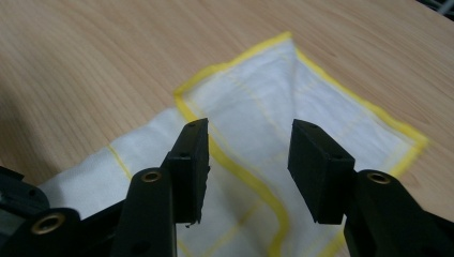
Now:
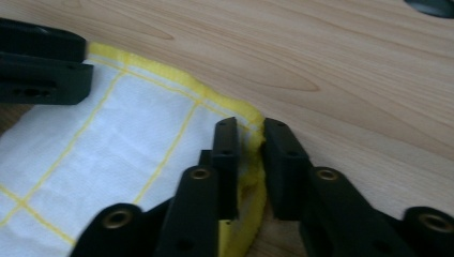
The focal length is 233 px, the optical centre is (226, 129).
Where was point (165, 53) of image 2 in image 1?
[330, 62]
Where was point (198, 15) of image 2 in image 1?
[352, 48]
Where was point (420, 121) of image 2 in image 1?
out of view
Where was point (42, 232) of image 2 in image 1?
[267, 135]
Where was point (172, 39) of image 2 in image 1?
[335, 56]
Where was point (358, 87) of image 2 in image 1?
[452, 131]
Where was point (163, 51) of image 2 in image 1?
[329, 61]
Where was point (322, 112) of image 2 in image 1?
[429, 137]
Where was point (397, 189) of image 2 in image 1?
out of view
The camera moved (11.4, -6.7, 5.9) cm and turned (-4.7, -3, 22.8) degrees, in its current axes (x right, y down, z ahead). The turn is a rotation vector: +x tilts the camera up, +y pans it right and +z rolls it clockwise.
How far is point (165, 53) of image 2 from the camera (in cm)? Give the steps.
In image 1: (330, 62)
Lens distortion: small
With the camera's turn undone = (330, 62) rotated by (4.7, 3, -22.8) degrees = (308, -1)
Disparity in x = 308 - 165 = 143 px
Pixels from centre = 308 - 226 = 82 px
Depth = (focal length · move right - pixels from centre · move ahead) / disparity = (233 · 11.4 - 82 · 5.9) / 143 = (2656.2 - 483.8) / 143 = 2172.4 / 143 = 15.2 cm
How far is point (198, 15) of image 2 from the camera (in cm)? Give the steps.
In image 1: (352, 48)
Lens distortion: small
With the camera's turn undone = (352, 48) rotated by (4.7, 3, -22.8) degrees = (325, -25)
Disparity in x = 325 - 198 = 127 px
Pixels from centre = 325 - 226 = 99 px
Depth = (focal length · move right - pixels from centre · move ahead) / disparity = (233 · 11.4 - 99 · 5.9) / 127 = (2656.2 - 584.1) / 127 = 2072.1 / 127 = 16.3 cm
